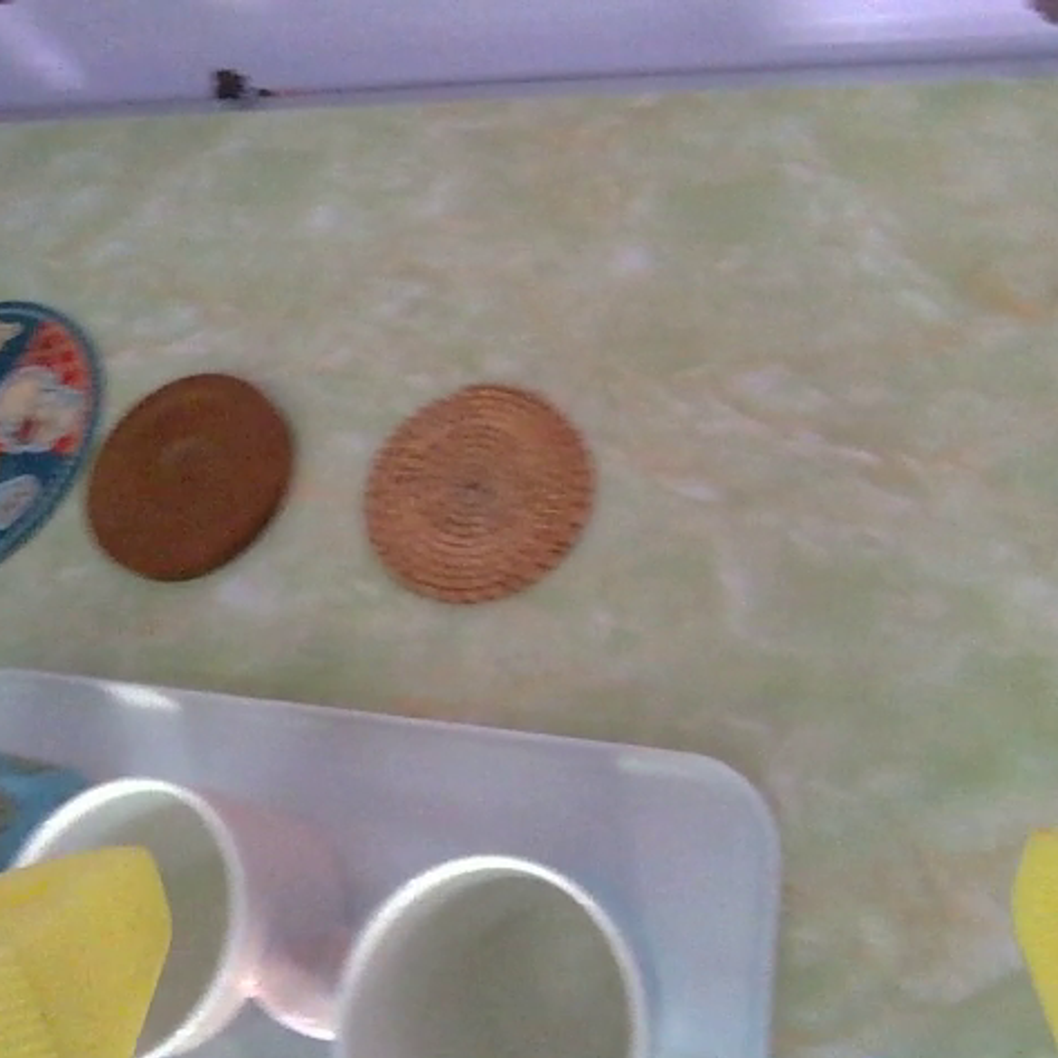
- If the tray at [663, 833] were picked up and set down at the woven coaster at [484, 482], which way would it have moved across the image: left or right?
- left
- In this wrist photo, which way must the white cup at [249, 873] be shifted sideways to sit at the horizontal centre?
- right
- Is the woven coaster at [484, 482] narrow enough to fit between gripper fingers opened all the way to 0.07 m?
- no
